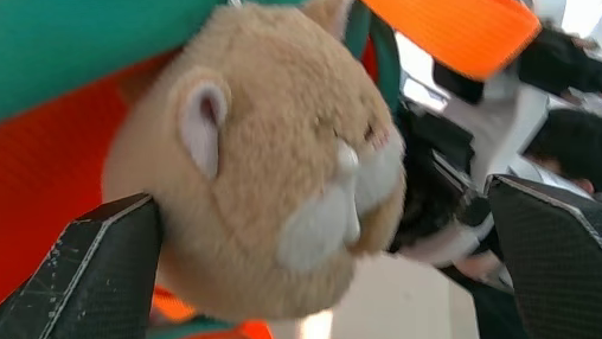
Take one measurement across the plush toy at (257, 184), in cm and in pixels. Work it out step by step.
Real size ≈ 6.7 cm
Opposite edges: (202, 27), (304, 317)
Size in pixels = sqrt((304 - 202)^2 + (317 - 27)^2) = 307 px
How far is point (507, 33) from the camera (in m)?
0.117
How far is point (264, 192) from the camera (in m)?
0.090
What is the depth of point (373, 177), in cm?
10.3
